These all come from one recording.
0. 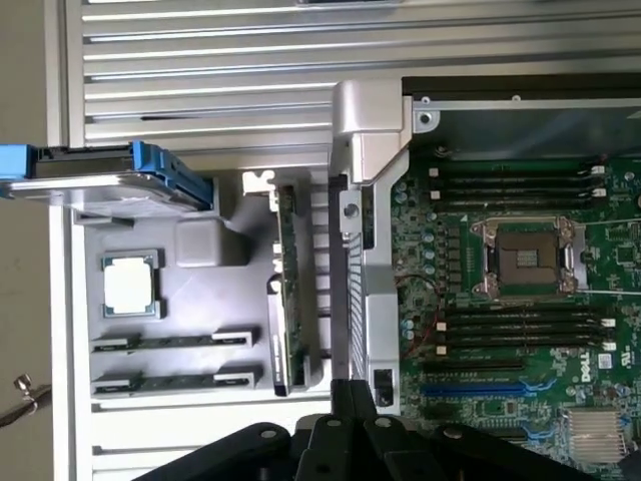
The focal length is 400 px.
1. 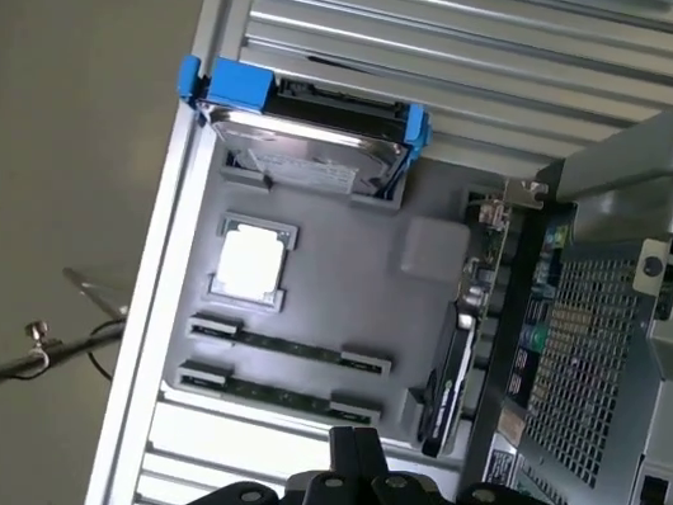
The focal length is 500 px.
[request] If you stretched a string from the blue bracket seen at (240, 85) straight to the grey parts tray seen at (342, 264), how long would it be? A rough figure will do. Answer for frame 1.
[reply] 18 cm
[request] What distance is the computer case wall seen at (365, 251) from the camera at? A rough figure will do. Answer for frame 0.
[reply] 23 cm
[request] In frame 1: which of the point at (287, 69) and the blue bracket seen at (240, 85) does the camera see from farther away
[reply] The point at (287, 69)
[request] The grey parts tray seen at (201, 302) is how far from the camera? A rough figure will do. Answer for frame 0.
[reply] 37 cm
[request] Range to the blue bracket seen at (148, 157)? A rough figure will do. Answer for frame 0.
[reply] 22 cm
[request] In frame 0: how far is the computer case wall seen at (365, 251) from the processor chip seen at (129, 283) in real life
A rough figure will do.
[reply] 24 cm
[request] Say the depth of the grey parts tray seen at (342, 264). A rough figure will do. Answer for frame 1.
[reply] 37 cm
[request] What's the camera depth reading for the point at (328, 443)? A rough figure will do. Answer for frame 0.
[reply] 10 cm
